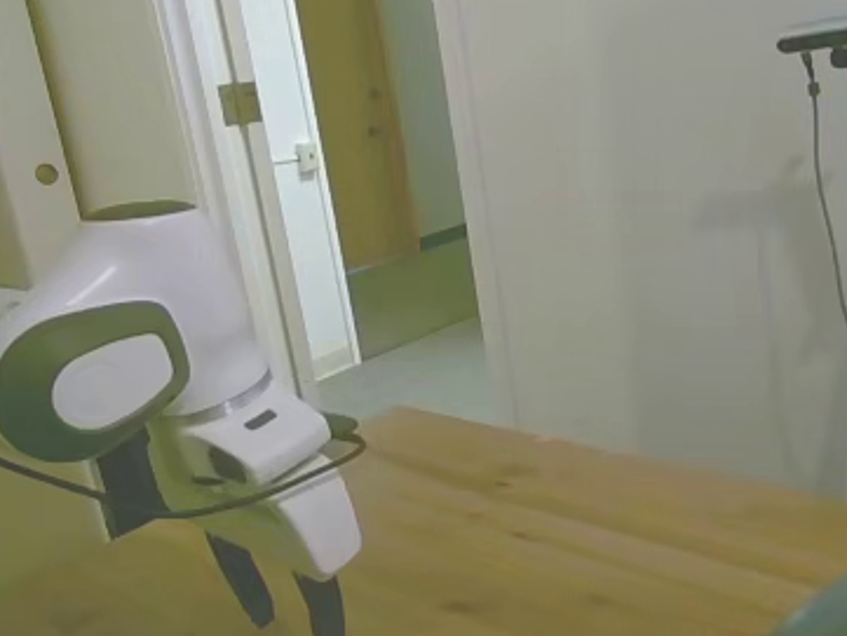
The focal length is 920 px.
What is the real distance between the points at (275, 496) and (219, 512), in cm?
10.7
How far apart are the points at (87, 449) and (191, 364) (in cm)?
7.5
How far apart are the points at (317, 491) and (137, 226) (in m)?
0.20
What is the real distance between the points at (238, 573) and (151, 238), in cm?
29.2
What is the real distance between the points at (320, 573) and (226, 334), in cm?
16.8
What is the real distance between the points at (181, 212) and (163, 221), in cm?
1.5
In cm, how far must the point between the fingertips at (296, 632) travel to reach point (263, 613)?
4.0
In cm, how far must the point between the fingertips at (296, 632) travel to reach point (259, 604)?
4.2
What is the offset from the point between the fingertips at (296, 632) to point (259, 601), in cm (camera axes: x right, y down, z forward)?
-3.4, -1.7, 1.9
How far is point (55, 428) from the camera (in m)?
0.51
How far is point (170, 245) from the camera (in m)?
0.56
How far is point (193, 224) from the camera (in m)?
0.58
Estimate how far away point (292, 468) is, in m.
0.59
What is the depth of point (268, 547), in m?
0.63
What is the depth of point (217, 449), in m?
0.59
